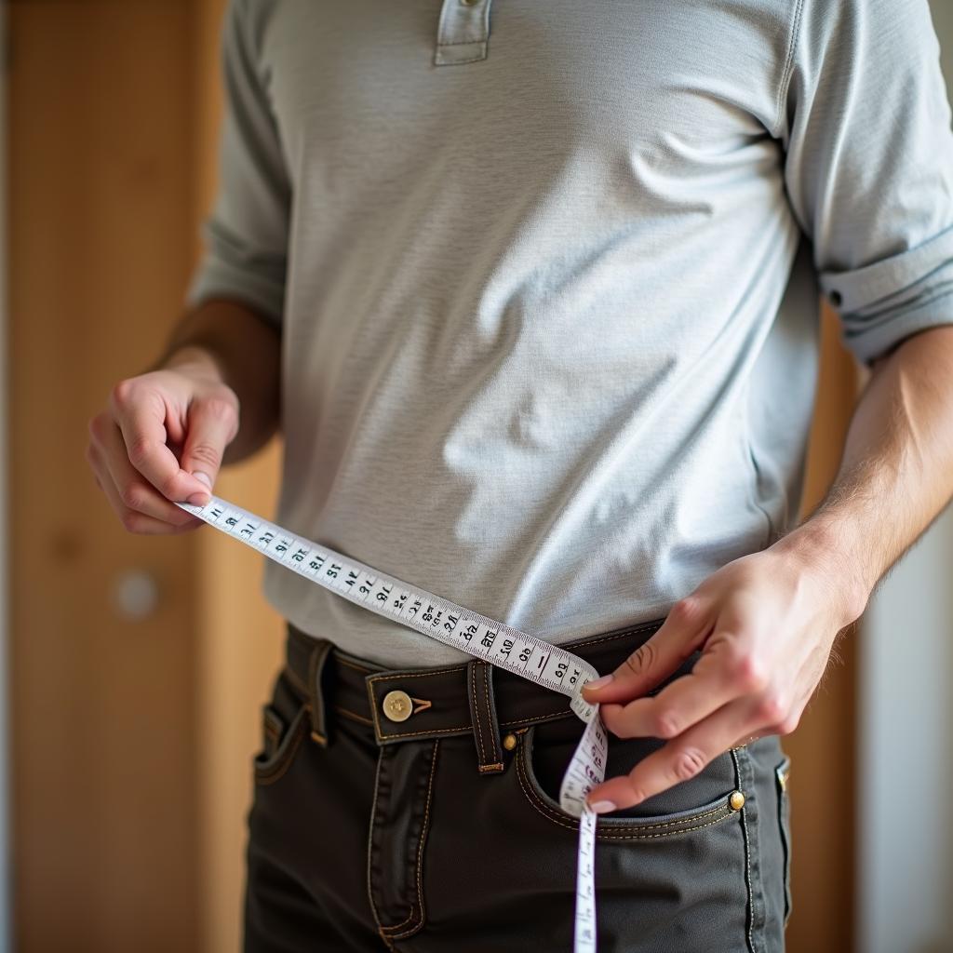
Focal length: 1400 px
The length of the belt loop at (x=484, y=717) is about 0.06 metres.
